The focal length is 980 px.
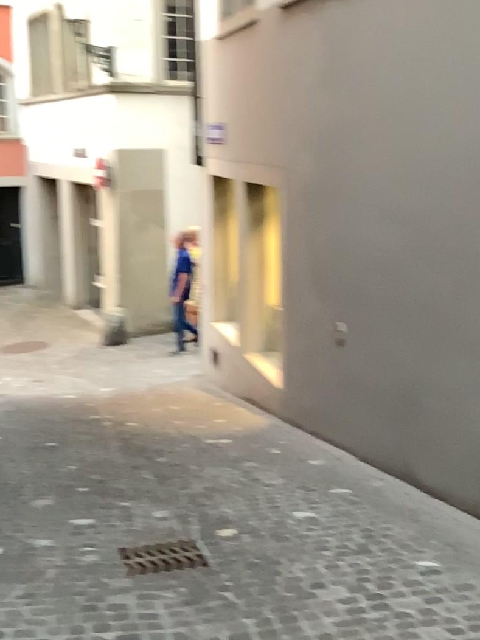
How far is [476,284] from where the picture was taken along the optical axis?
4745 millimetres

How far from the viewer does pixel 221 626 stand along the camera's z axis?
3580 mm

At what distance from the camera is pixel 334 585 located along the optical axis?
13.0ft

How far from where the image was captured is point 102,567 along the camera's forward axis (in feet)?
14.2
